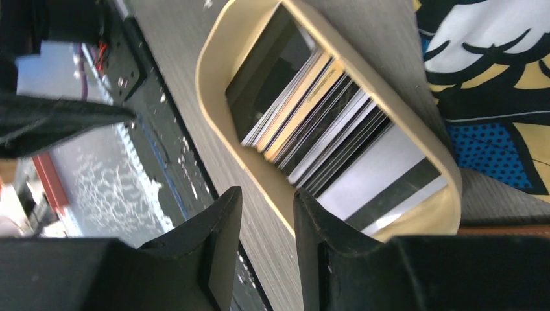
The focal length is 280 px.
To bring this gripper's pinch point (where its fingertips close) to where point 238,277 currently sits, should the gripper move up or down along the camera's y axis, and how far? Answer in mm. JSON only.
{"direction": "down", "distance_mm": 114}

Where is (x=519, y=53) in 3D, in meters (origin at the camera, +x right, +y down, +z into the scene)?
(0.106, -0.045, 0.119)

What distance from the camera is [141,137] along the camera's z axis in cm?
35.3

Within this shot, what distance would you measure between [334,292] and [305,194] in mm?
76

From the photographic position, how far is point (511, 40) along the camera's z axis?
0.390ft

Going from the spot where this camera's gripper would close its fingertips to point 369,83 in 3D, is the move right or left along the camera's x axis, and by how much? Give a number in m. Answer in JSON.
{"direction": "right", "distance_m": 0.052}

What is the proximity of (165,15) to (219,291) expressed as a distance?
0.282m

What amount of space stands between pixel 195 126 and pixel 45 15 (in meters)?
0.184

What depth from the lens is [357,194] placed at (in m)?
0.188

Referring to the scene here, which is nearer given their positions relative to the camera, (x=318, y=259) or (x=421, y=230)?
(x=318, y=259)

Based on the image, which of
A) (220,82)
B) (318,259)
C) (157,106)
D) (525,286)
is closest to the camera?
(525,286)

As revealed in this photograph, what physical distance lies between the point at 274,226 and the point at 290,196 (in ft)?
0.230

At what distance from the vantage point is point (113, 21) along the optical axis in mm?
319

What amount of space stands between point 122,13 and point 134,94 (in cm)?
8.9

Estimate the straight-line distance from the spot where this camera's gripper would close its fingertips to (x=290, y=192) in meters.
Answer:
0.056

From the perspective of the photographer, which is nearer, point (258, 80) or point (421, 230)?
point (421, 230)

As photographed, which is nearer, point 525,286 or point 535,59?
point 525,286

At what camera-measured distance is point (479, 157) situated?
14.3cm

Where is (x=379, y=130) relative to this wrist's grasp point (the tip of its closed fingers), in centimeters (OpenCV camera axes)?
(6.7, -3.5, 1.6)

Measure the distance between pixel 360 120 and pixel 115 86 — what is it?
320 millimetres

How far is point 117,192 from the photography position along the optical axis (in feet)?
1.425

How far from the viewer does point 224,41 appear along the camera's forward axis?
19.3cm

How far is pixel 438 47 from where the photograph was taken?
0.429 feet

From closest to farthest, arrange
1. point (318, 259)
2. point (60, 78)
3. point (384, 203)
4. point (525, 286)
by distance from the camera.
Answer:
point (525, 286) → point (318, 259) → point (384, 203) → point (60, 78)

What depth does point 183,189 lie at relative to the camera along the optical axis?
1.090 feet

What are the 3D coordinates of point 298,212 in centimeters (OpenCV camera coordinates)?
(1.1, 2.2, 11.7)

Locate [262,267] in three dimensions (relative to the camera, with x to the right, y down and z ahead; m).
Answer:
(-0.010, 0.110, 0.284)
